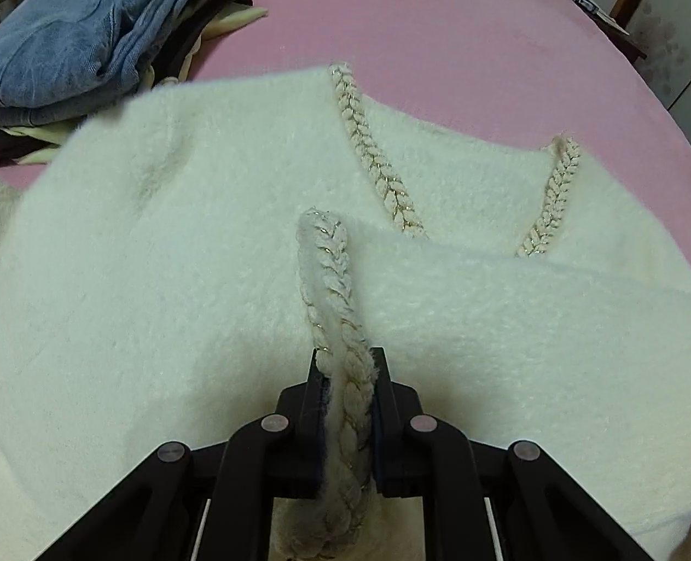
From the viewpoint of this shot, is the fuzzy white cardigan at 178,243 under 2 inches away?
Nope

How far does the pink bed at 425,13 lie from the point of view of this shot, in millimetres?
297 millimetres

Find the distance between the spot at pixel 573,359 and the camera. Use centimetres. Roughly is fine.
14 centimetres

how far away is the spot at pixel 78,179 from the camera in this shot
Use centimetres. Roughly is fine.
14 centimetres

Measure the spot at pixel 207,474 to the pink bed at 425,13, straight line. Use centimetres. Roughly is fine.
45 centimetres

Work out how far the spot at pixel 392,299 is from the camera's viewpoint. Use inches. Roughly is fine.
5 inches

